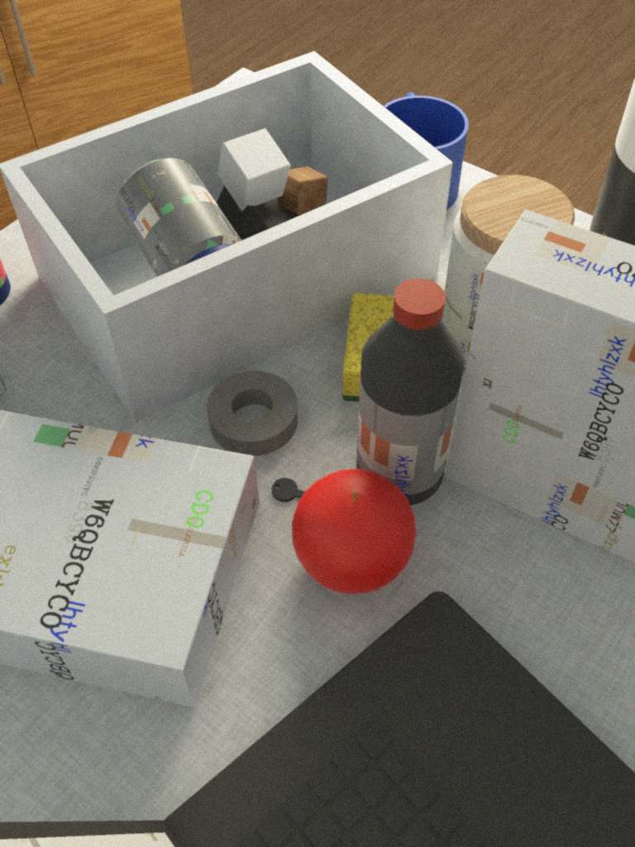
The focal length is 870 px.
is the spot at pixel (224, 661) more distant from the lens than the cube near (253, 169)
no
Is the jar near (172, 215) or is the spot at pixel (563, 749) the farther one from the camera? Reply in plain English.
Measured from the camera, the farther of the jar near (172, 215) and the spot at pixel (563, 749) is the jar near (172, 215).
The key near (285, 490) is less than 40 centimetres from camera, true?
no
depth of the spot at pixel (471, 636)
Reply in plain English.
The spot at pixel (471, 636) is at a depth of 55.6 centimetres.
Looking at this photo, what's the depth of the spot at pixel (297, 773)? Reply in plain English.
The photo places the spot at pixel (297, 773) at a depth of 50.6 centimetres.
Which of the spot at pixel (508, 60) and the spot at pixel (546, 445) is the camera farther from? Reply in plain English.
Checking the spot at pixel (508, 60) against the spot at pixel (546, 445), the farther from the camera turns out to be the spot at pixel (508, 60).
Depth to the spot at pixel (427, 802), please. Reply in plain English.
The spot at pixel (427, 802) lies at roughly 49.5 centimetres from the camera.
